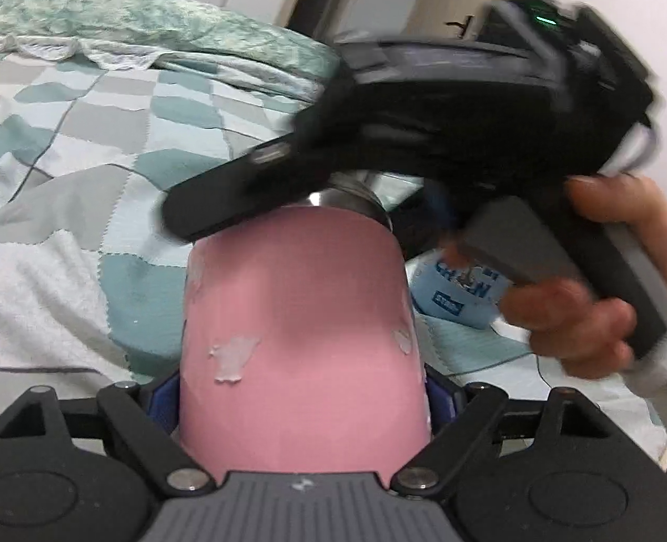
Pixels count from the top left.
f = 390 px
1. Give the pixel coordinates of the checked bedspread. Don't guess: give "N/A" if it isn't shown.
(43, 231)
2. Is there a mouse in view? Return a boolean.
False
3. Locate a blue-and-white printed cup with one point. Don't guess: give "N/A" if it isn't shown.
(458, 290)
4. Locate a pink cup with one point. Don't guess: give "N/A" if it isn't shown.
(301, 333)
